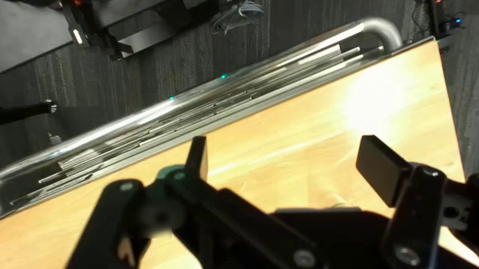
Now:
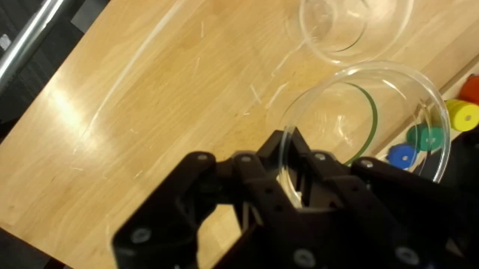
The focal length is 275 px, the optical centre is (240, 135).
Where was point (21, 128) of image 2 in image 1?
[65, 199]
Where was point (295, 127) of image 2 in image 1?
moved
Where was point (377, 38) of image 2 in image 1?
hidden
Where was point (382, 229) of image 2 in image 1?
on the gripper
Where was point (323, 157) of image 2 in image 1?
on the gripper
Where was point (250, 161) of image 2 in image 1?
on the gripper
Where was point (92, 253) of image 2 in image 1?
out of view
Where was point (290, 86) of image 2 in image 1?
hidden
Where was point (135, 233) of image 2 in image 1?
on the gripper
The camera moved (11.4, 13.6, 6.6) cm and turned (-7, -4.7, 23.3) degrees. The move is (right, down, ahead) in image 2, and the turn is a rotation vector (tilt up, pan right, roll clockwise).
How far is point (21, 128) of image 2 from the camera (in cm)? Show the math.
In image 1: (65, 199)
Lens distortion: small
Without the rotation = (65, 199) rotated by (7, 4.7, -23.3) degrees = (129, 218)
Shift in x = 129 − 21 = 108 px
Pixels from centre = 129 − 240 = -111 px
Depth = (focal length × move right − pixels from centre × move ahead) / shift = (275 × 11.4 − (-111) × 6.6) / 108 = (3135 − (-732.6)) / 108 = 3867.6 / 108 = 35.8 cm
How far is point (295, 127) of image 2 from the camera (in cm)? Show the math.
In image 1: it moved, so can't triangulate
Depth by eye ≈ 15.7 cm
